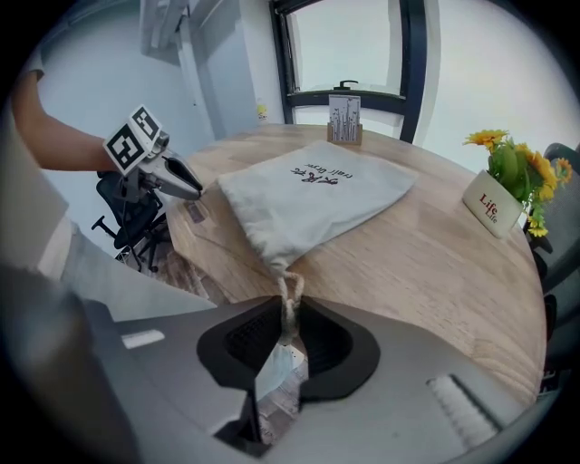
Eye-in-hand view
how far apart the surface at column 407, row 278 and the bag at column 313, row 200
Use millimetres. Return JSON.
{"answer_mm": 138}
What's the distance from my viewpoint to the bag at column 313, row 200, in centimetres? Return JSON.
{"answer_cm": 17.5}
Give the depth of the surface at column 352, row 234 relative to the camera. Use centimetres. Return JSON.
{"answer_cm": 14.4}
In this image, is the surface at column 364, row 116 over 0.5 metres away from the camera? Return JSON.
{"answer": true}
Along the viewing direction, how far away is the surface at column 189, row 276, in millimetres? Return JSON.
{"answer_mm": 891}
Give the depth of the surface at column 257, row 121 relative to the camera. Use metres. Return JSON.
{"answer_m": 0.818}
